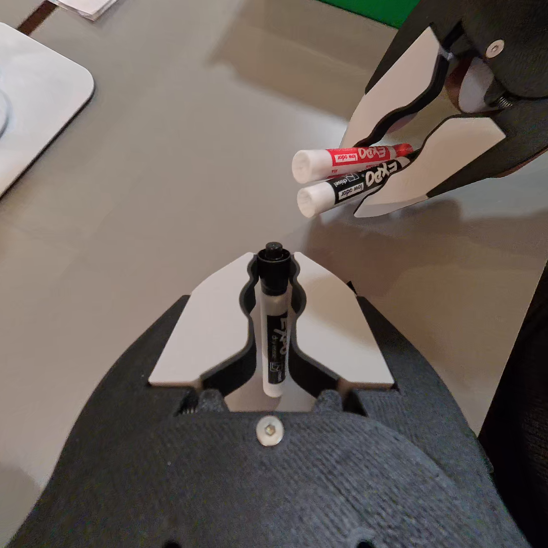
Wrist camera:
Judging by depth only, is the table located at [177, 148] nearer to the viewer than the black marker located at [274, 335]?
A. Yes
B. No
B
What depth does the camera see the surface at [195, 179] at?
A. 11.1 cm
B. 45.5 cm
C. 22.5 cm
C
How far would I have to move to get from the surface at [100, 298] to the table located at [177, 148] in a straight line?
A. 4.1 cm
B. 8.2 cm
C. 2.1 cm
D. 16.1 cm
D
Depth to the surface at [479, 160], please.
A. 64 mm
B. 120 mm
B
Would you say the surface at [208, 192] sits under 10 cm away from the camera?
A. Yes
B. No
B
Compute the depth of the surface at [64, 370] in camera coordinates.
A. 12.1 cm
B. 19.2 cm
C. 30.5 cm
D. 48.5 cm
B
